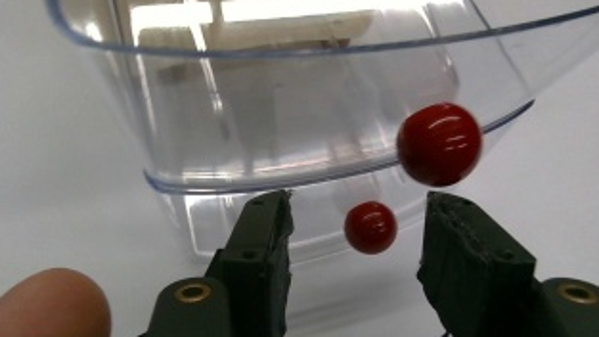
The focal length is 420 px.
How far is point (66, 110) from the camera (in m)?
0.208
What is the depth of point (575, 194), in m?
0.192
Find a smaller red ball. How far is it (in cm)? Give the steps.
Location: (370, 226)
Edges: (345, 227), (397, 227)
Size in pixels = 397 - 345 = 52 px
Physical size ≈ 1.7 cm
Distance = focal length * physical size / size in pixels = 420 * 1.7 / 52 = 13.7 cm
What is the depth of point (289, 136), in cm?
20.5
